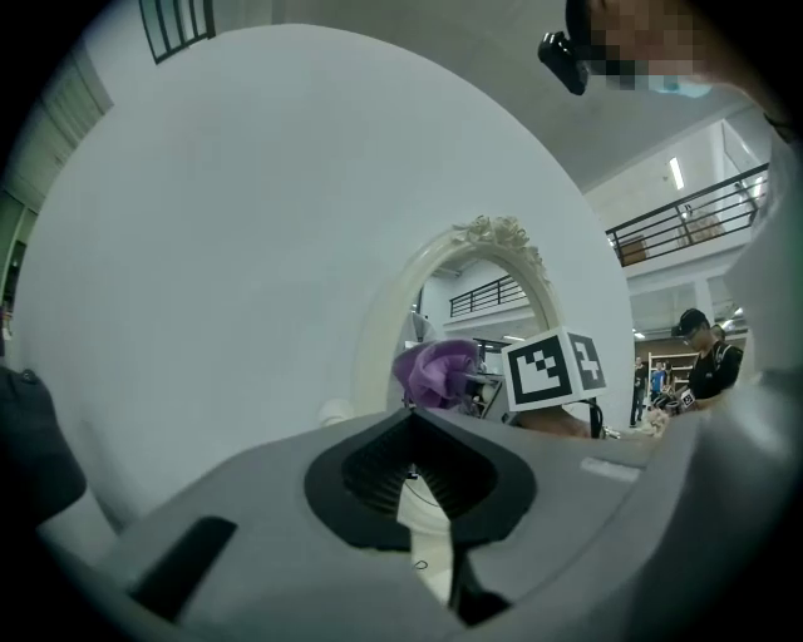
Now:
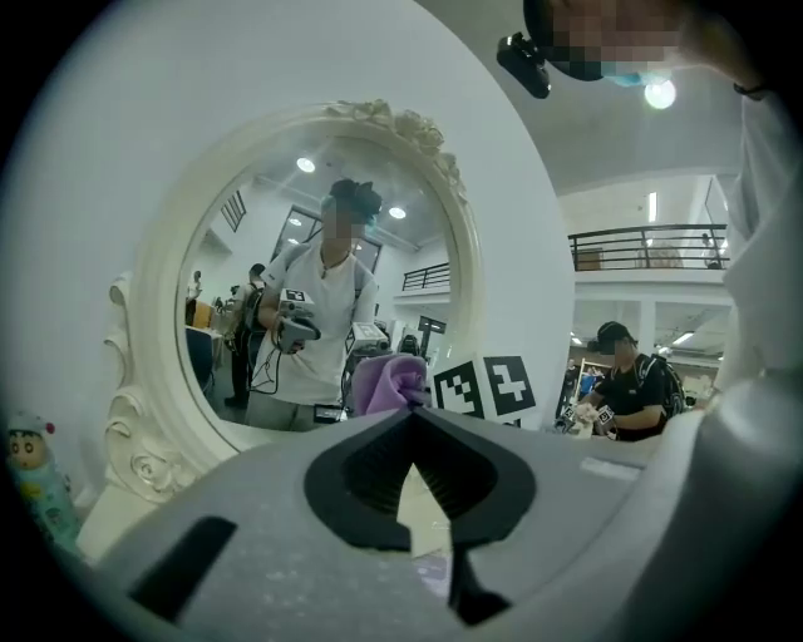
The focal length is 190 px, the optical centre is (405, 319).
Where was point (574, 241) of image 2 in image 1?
[613, 235]
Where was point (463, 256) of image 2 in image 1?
[551, 324]
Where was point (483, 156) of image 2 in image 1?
[543, 220]
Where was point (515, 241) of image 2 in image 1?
[579, 287]
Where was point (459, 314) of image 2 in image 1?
hidden
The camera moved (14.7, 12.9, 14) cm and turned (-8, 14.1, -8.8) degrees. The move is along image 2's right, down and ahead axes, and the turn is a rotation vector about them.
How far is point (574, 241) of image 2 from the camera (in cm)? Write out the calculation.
In image 1: (613, 235)
Lens distortion: too large to triangulate
Depth ≈ 276.5 cm
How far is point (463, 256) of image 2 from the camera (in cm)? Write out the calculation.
In image 1: (551, 324)
Lens distortion: too large to triangulate
Depth ≈ 37.7 cm
